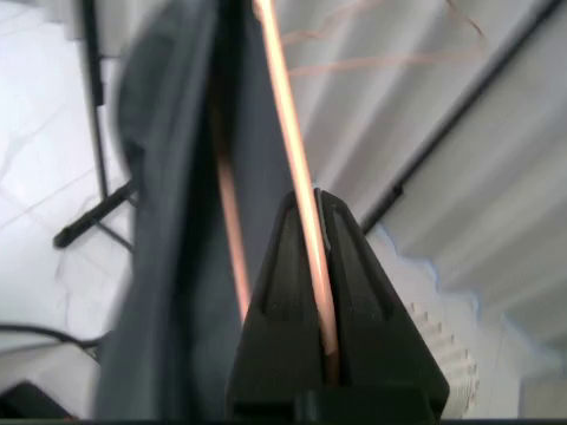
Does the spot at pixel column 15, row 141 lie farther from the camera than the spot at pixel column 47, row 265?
yes
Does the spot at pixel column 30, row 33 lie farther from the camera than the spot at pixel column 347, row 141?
yes
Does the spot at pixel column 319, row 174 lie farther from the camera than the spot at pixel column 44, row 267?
yes
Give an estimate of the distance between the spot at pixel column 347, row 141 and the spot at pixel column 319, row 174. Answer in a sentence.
From the spot at pixel column 347, row 141 to the spot at pixel column 319, row 174 it is 22 cm.
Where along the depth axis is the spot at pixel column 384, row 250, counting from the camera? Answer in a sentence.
The camera sees the spot at pixel column 384, row 250 at a depth of 156 cm.
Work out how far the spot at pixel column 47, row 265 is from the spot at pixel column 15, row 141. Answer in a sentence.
distance from the spot at pixel column 47, row 265 to the spot at pixel column 15, row 141 is roughly 52 cm
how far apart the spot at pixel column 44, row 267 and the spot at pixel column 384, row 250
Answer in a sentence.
The segment joining the spot at pixel column 44, row 267 and the spot at pixel column 384, row 250 has a length of 121 cm.
